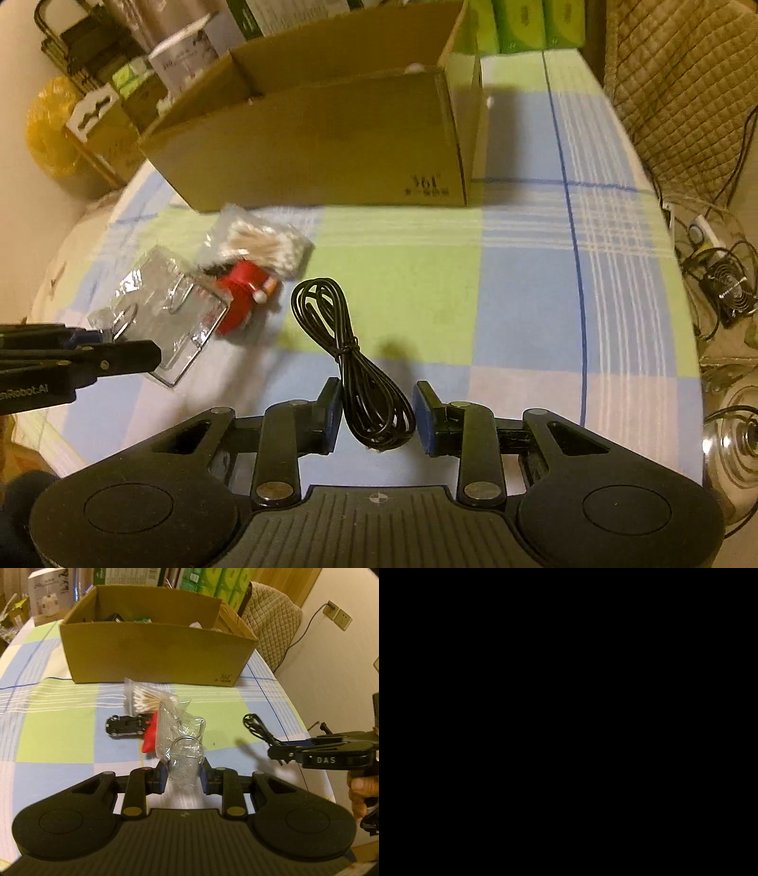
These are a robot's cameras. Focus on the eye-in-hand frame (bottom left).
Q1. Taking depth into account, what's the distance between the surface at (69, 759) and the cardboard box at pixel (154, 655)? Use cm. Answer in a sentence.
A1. In the real scene, the surface at (69, 759) and the cardboard box at pixel (154, 655) are separated by 20.9 centimetres, point to point.

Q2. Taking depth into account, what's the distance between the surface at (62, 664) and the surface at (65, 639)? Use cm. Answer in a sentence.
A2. In the real scene, the surface at (62, 664) and the surface at (65, 639) are separated by 12.7 centimetres, point to point.

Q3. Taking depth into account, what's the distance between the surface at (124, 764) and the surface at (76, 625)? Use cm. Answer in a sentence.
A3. In the real scene, the surface at (124, 764) and the surface at (76, 625) are separated by 21.5 centimetres, point to point.

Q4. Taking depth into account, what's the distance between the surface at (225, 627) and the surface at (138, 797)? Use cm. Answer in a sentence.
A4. In the real scene, the surface at (225, 627) and the surface at (138, 797) are separated by 42.5 centimetres, point to point.

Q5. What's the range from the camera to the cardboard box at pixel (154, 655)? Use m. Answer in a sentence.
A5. The distance from the camera to the cardboard box at pixel (154, 655) is 0.274 metres.

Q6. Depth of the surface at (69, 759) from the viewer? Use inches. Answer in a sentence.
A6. From where the picture was taken, the surface at (69, 759) is about 8.4 inches away.

